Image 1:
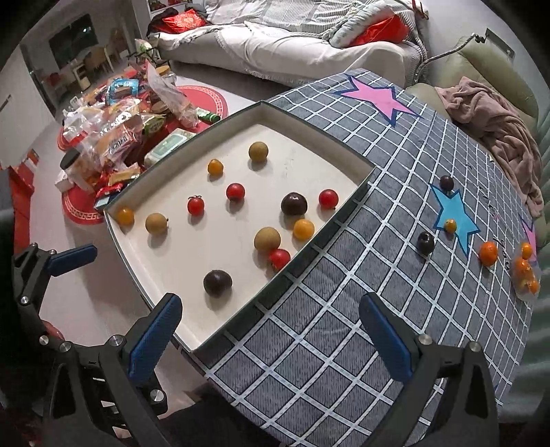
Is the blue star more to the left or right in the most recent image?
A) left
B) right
B)
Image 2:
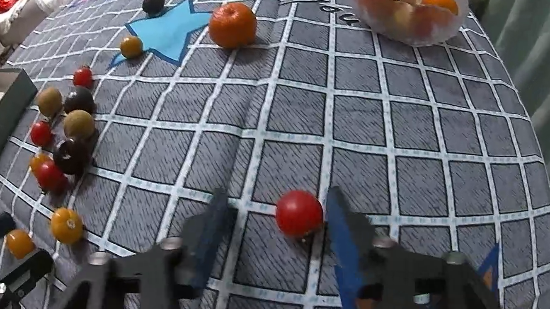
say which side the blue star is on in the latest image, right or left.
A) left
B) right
A)
